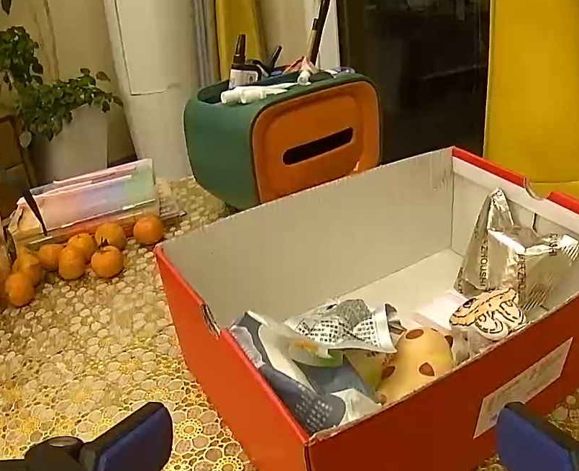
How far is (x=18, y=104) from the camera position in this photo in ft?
4.936

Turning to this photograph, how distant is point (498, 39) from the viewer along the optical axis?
1.978 feet

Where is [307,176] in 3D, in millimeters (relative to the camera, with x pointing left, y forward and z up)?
(-19, 573, 63)

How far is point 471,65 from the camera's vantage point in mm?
2280

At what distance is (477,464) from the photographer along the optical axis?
287 millimetres

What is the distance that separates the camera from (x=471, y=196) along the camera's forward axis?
1.513 feet

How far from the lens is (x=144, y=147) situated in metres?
1.773

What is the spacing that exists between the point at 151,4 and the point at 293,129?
1.244m

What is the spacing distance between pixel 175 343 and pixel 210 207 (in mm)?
254

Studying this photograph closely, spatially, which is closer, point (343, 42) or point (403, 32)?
point (343, 42)

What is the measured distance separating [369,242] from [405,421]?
0.806 feet

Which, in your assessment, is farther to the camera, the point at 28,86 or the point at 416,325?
the point at 28,86

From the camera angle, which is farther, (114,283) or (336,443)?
(114,283)

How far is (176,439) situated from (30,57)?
1.623 meters

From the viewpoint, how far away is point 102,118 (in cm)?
167.1

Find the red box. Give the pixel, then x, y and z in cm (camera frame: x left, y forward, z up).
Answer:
(413, 449), at (-5.8, 23.5, -10.0)

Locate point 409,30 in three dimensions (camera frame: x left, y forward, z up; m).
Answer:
(-0.455, 1.972, 0.809)

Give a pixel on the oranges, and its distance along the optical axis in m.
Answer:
[75,256], 0.540 m

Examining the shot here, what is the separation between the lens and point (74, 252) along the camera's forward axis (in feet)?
1.777
